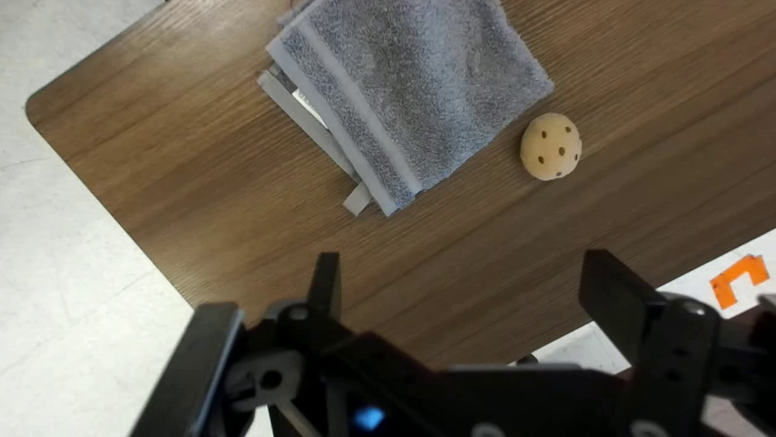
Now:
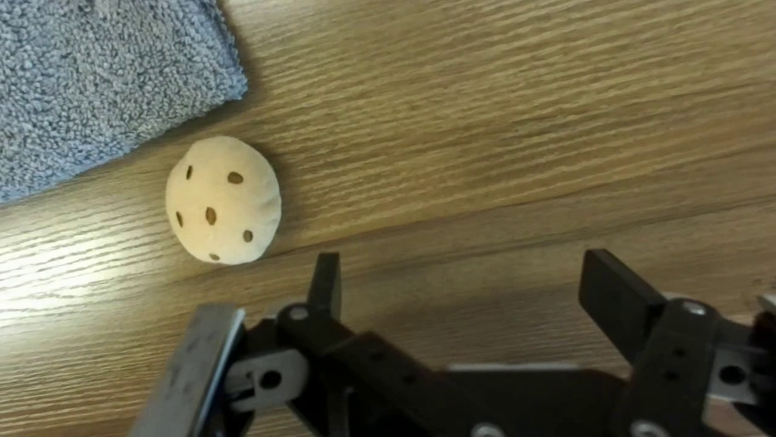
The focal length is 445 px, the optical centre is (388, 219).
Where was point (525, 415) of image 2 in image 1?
on the gripper
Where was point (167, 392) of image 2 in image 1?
on the gripper
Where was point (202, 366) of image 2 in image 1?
on the gripper
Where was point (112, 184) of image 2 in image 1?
[481, 162]
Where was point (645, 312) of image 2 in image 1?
on the gripper
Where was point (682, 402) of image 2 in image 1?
on the gripper
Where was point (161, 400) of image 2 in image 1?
on the gripper
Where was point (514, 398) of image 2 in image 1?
on the gripper
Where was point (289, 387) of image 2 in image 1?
on the gripper
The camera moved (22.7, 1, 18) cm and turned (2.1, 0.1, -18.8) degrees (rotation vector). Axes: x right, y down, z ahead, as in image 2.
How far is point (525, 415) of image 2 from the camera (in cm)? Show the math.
In image 1: it moves with the camera, so can't triangulate
Estimated depth: about 8.3 cm
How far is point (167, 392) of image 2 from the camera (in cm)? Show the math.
In image 1: it moves with the camera, so can't triangulate
Estimated depth: about 8.6 cm
